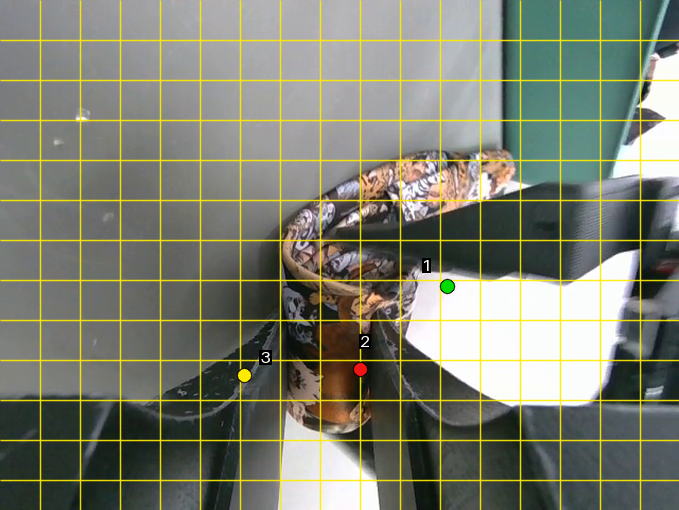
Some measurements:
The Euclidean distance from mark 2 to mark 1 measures 8.5 inches.
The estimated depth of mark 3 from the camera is 3.4 inches.
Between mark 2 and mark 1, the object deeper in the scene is mark 1.
